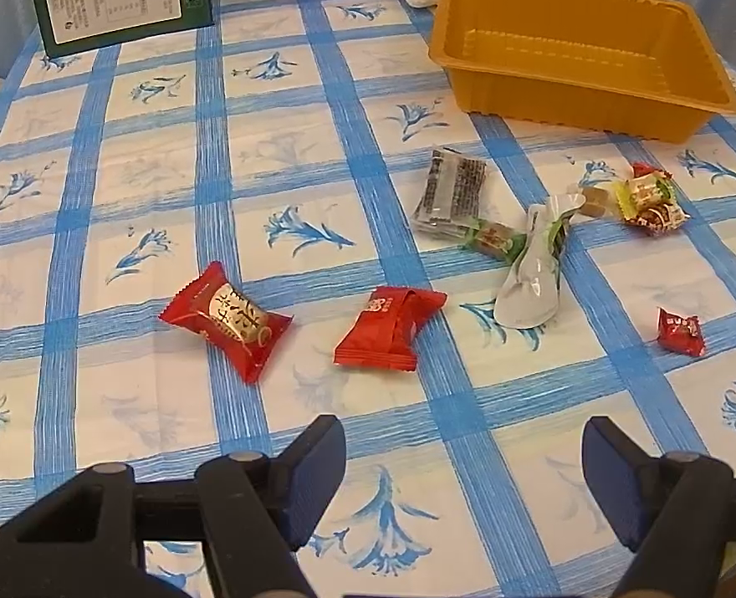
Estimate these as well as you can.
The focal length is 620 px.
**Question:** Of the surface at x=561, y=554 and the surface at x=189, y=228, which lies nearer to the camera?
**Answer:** The surface at x=561, y=554

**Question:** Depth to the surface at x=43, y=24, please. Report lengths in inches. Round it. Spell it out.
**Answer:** Twenty-three inches

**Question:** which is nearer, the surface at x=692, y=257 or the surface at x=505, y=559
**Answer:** The surface at x=505, y=559

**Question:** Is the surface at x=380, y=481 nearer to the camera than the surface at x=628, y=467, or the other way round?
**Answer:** The surface at x=628, y=467

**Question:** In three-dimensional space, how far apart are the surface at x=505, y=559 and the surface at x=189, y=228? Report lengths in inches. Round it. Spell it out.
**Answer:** Twelve inches

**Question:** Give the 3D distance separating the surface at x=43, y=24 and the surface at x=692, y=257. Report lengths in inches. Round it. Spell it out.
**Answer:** Twenty-seven inches

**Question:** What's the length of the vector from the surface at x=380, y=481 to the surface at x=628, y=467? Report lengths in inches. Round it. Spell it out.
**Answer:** Nine inches

